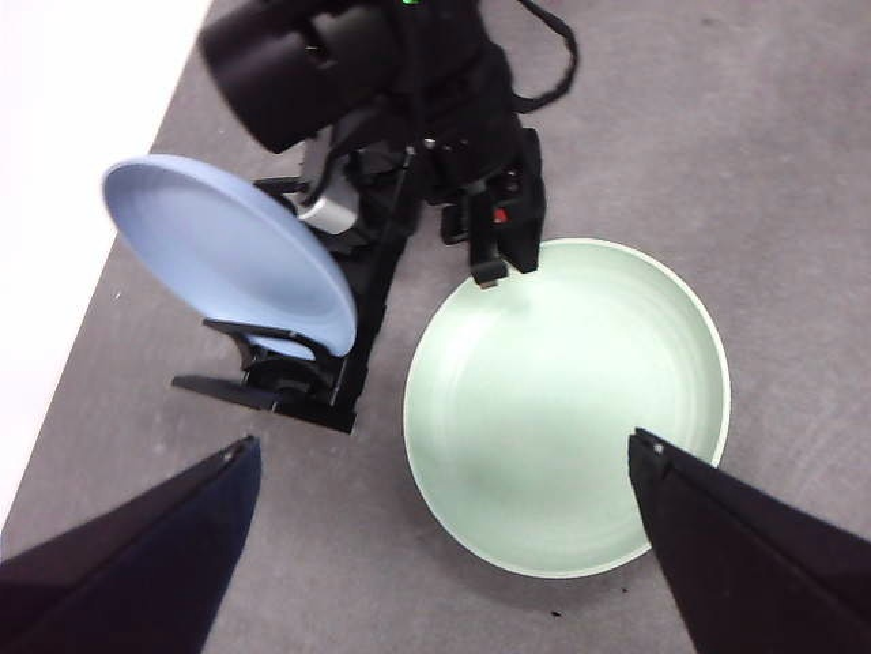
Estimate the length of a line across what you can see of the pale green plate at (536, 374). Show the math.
True size ≈ 19.7 cm
Opposite edges: (454, 536), (671, 272)
Size in pixels = √((671 - 454)² + (536 - 272)²) = 342 px
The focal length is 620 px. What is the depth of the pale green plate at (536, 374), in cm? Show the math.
Distance = focal length · true size / size in pixels = 620 · 19.7 / 342 = 35.7 cm
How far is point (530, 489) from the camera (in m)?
0.370
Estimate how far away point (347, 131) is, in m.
0.313
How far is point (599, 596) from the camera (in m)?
0.338
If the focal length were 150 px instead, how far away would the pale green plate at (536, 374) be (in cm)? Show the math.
Distance = focal length · true size / size in pixels = 150 · 19.7 / 342 = 8.6 cm
